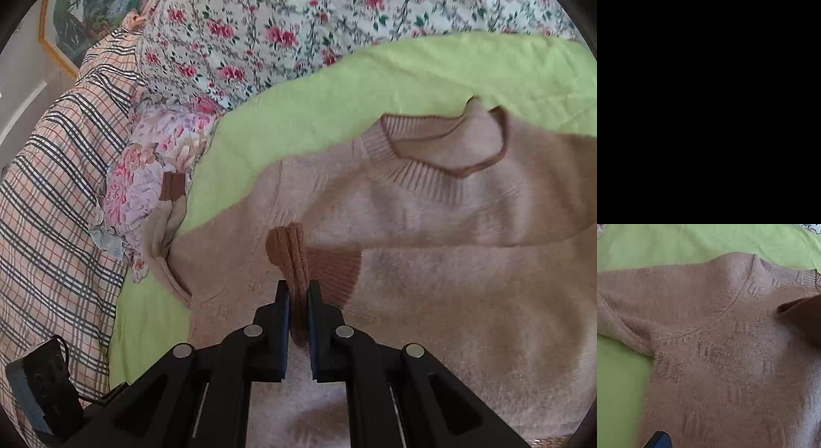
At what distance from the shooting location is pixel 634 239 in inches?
12.67

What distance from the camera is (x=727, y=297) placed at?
24.5 cm

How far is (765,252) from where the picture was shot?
0.334 meters

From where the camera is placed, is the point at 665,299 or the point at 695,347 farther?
the point at 665,299

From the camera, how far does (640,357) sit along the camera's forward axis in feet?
0.603

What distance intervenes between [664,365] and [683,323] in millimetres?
56

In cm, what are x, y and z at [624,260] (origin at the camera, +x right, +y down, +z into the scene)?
(-13.6, -12.0, 28.5)

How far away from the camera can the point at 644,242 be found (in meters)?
0.317

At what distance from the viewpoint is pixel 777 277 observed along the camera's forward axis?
0.304m

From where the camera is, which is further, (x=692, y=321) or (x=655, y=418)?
(x=692, y=321)

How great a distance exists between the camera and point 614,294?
238mm

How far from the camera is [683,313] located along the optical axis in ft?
0.747

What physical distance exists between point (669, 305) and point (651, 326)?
38 millimetres

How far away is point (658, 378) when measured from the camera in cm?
17.0

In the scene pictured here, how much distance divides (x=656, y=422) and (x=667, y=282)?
17.9 centimetres

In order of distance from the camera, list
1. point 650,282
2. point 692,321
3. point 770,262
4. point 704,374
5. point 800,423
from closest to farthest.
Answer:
1. point 800,423
2. point 704,374
3. point 692,321
4. point 650,282
5. point 770,262

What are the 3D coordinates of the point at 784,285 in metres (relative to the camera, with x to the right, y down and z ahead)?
(0.114, -0.084, 0.297)

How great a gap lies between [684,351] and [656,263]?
0.165 m

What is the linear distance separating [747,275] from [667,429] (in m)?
0.225

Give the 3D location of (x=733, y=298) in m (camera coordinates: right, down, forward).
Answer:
(0.028, -0.046, 0.245)

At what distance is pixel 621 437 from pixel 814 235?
19.46 inches

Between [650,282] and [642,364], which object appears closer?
[642,364]

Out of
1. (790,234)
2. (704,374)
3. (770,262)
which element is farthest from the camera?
(790,234)
